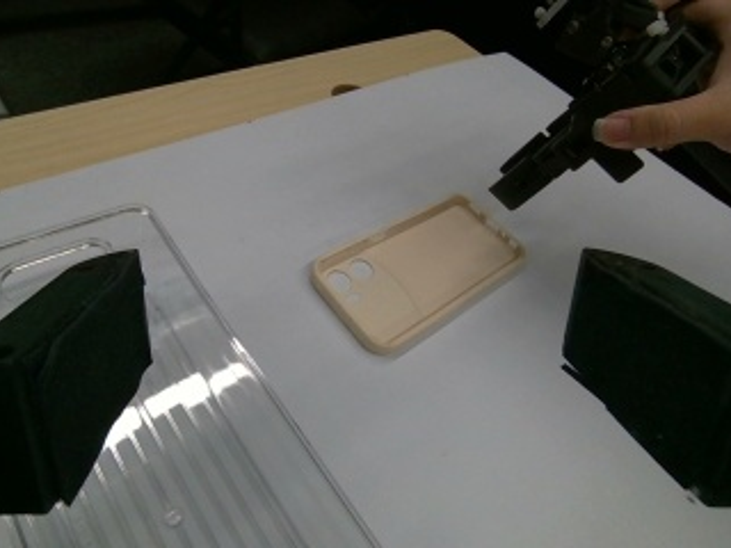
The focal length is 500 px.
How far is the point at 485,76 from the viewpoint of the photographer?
0.587m

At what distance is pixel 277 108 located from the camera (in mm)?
478

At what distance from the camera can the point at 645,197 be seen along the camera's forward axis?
521 mm

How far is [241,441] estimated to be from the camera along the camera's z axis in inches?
10.12

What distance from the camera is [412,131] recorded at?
0.477m

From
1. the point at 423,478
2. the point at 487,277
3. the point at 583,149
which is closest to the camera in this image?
the point at 423,478

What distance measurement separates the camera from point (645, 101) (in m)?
0.283

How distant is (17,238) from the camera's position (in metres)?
0.283

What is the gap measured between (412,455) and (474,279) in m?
0.149

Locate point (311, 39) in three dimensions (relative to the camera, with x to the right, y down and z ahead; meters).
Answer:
(-0.109, -0.471, 0.989)

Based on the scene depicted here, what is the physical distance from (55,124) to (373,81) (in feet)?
1.075

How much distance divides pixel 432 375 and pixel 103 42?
160.4cm

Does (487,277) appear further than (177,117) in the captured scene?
No

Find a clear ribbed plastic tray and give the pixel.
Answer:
(186, 446)

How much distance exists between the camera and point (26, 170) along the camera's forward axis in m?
0.345

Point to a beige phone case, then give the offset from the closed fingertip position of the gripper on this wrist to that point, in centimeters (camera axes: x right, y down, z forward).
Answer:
[421, 272], offset (3.9, -0.3, 25.6)

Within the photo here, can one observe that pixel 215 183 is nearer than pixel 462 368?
No

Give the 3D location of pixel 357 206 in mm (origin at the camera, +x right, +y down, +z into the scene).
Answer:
(-7, -53, 393)

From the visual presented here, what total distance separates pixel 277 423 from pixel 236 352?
0.048 meters
